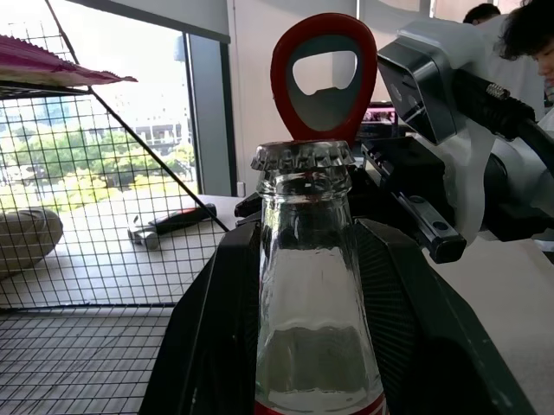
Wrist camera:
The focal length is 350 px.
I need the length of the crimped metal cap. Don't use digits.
One inch.
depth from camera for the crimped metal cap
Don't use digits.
Four inches.
